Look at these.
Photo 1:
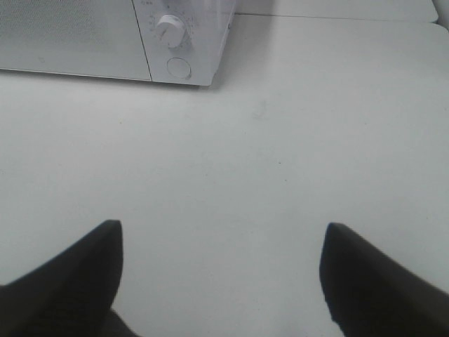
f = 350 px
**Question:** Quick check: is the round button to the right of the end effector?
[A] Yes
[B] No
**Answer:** B

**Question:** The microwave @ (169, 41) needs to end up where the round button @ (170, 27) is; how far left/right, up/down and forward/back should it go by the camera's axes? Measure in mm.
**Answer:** 4 mm right, then 12 mm up, then 15 mm back

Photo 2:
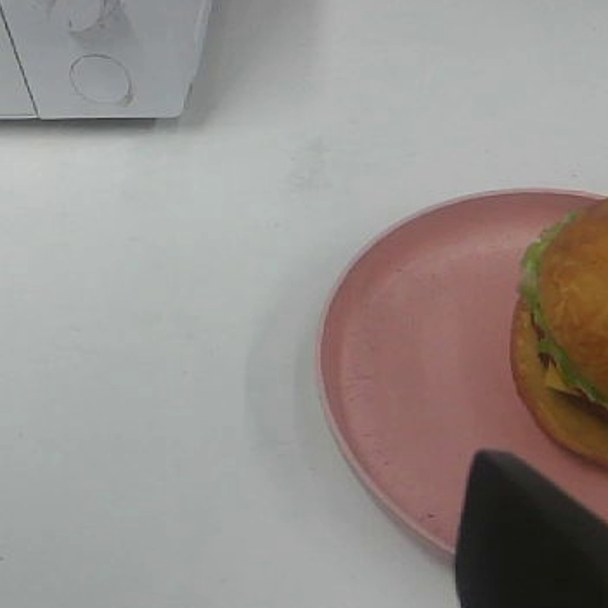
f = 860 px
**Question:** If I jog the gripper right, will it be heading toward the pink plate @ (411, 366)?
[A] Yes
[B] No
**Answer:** A

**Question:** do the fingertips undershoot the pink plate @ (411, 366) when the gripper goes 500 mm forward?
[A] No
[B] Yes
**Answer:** A

